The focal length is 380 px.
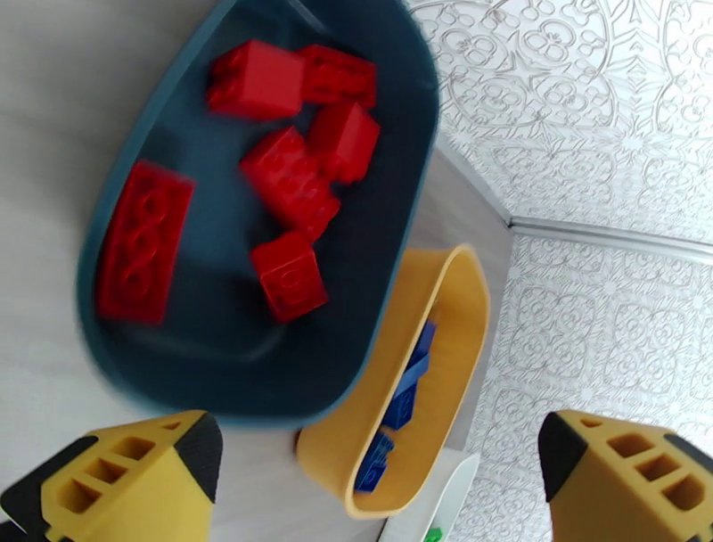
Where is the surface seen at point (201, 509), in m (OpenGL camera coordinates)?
(-0.044, -0.065, -0.076)

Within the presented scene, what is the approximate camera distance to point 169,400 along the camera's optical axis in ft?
0.395

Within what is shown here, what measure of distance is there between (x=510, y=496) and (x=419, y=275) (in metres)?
0.647

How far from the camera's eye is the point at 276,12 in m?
0.184

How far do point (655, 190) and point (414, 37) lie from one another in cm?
42.6

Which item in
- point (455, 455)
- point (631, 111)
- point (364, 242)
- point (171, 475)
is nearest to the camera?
point (171, 475)

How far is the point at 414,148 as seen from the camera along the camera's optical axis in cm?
24.1

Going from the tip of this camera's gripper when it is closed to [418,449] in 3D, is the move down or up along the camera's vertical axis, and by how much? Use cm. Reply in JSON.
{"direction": "down", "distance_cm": 14.1}

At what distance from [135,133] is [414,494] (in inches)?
14.76

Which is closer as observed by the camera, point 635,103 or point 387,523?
point 635,103

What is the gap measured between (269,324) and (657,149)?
0.427m

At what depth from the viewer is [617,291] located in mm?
608

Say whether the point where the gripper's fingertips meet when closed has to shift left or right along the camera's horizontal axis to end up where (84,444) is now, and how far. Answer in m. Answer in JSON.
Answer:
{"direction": "left", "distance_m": 0.067}

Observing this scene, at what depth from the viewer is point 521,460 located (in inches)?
25.23

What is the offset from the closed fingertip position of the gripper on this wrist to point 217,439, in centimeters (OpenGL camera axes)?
(-4.5, -0.1, -0.2)

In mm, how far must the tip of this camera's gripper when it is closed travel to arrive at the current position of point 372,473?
238

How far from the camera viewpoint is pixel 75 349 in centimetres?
12.9

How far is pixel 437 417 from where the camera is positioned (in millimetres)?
365

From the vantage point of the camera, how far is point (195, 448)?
0.260 ft

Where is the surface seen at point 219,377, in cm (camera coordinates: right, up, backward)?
(-7.7, -5.8, -18.1)

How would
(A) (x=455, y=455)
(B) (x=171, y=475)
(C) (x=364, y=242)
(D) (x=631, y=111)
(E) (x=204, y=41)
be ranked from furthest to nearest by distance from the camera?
1. (A) (x=455, y=455)
2. (D) (x=631, y=111)
3. (C) (x=364, y=242)
4. (E) (x=204, y=41)
5. (B) (x=171, y=475)

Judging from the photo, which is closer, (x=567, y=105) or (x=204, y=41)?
(x=204, y=41)

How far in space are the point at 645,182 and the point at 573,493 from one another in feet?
1.598

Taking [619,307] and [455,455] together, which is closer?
[455,455]

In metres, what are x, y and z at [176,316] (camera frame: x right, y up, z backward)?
(-0.098, -0.025, -0.174)

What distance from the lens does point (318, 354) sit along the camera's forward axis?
217 mm

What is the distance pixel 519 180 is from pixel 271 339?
44.0 centimetres
